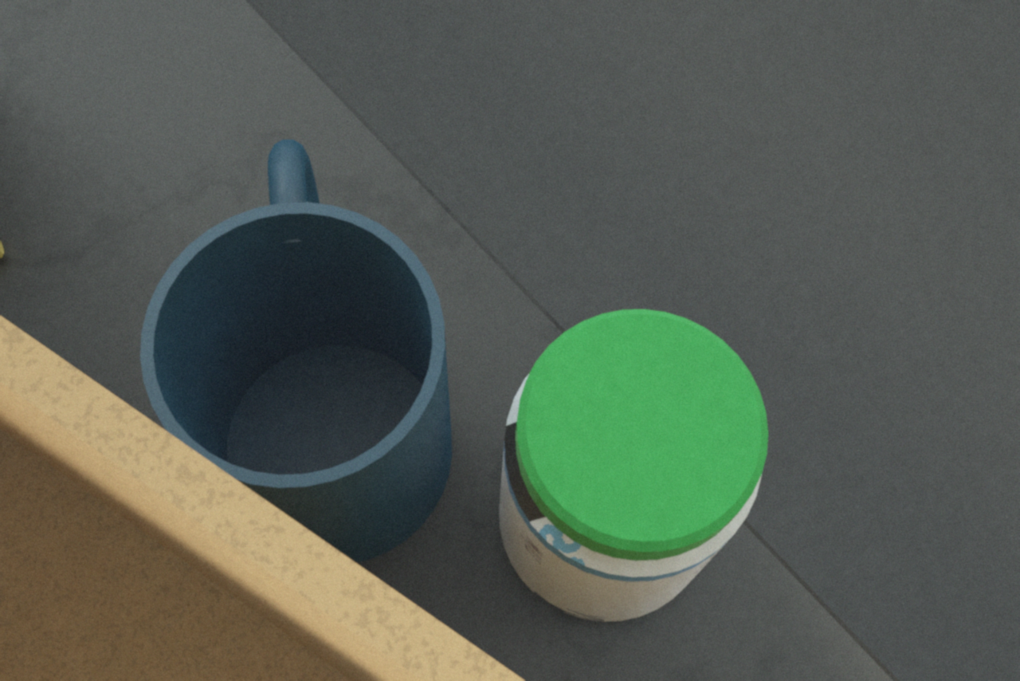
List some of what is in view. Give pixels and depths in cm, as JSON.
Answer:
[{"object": "jar", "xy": [628, 462], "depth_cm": 29.7}]

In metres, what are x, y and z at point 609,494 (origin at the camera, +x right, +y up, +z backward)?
(0.022, -0.035, -0.295)

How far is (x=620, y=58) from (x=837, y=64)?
23.7 cm

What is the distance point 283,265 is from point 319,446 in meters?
0.074

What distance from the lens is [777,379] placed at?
129.9 cm

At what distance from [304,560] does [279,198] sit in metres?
0.179

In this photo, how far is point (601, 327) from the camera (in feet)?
1.012

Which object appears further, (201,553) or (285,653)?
(285,653)

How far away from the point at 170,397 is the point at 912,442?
107.7 cm

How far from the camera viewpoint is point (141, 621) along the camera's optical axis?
14.99 inches

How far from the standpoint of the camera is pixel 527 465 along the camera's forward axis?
29.8cm

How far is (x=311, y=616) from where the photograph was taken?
0.201 m

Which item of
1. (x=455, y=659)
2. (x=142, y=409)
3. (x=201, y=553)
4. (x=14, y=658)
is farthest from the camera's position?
(x=142, y=409)

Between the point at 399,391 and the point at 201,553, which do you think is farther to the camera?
the point at 399,391

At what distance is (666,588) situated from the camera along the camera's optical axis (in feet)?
1.102

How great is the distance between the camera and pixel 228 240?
32.2 cm

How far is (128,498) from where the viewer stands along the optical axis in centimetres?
24.9

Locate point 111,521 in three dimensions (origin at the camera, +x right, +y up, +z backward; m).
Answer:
(-0.119, -0.054, -0.391)
